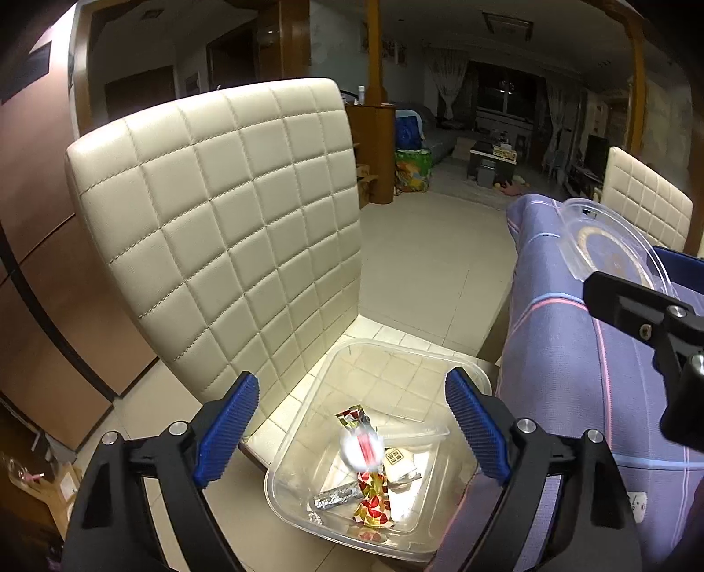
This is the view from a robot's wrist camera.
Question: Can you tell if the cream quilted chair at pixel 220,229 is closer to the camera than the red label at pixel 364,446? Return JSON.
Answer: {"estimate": true}

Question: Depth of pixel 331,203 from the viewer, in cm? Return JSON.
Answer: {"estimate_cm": 40.0}

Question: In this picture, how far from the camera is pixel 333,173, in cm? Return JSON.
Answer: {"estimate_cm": 37.9}

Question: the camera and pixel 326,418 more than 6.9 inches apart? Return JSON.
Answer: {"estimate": true}

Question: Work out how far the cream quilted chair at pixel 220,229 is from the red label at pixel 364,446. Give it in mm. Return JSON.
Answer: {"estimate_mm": 344}

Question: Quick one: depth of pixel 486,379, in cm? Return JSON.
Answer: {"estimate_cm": 32.0}

